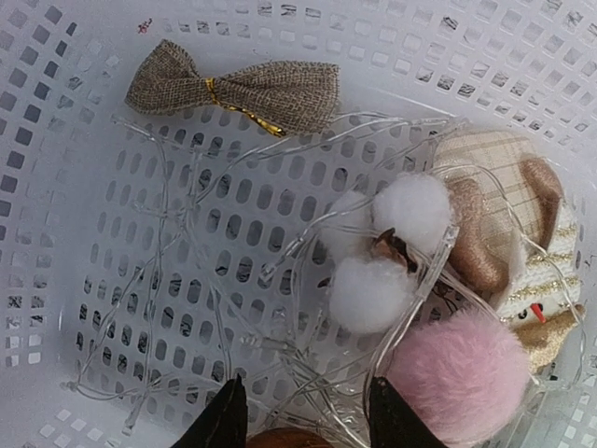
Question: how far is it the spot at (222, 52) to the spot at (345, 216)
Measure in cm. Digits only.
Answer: 10.2

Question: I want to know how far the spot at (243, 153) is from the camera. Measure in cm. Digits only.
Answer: 13.5

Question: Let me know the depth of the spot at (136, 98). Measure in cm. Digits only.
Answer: 12.8

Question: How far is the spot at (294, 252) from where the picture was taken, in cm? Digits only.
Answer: 13.2

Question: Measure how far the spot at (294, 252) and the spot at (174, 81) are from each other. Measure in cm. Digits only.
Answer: 9.3

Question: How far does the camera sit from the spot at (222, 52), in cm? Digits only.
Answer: 13.6

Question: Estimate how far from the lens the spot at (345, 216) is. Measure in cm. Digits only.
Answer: 11.8

